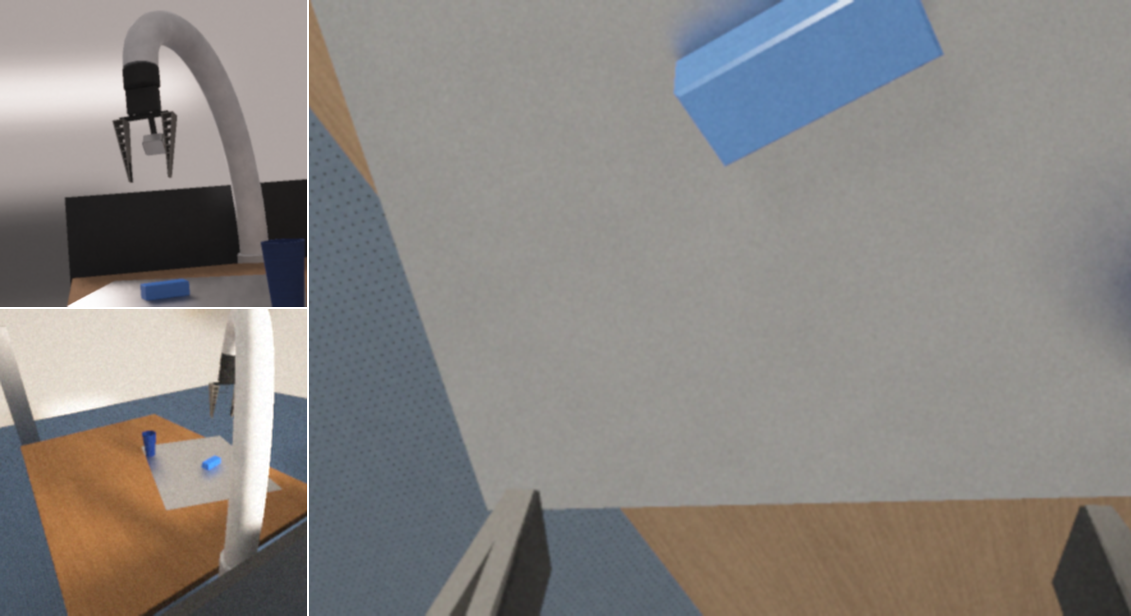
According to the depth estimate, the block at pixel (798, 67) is 0.9 ft from the camera.
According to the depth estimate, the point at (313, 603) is 7.6 ft from the camera.
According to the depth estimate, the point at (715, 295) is 1.2 ft from the camera.
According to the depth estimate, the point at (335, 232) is 4.8 ft from the camera.
